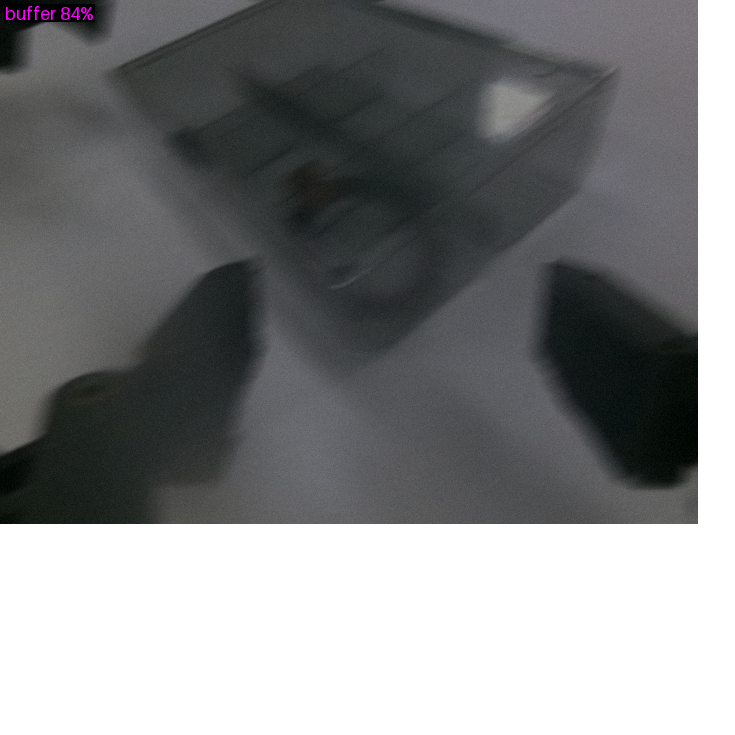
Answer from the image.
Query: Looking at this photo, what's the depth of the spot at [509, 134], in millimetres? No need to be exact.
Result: 148mm
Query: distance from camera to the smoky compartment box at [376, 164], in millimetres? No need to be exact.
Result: 195mm
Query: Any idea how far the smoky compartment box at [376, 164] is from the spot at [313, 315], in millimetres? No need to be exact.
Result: 68mm
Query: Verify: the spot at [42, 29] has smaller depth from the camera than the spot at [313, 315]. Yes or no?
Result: no
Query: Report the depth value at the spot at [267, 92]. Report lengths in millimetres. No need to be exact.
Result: 250mm
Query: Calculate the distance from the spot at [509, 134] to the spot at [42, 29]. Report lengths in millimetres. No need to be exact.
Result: 465mm
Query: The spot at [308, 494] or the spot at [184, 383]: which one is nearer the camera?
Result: the spot at [184, 383]
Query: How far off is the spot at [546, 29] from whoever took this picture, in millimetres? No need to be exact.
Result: 282mm
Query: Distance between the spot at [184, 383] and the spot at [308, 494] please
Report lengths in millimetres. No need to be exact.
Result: 83mm
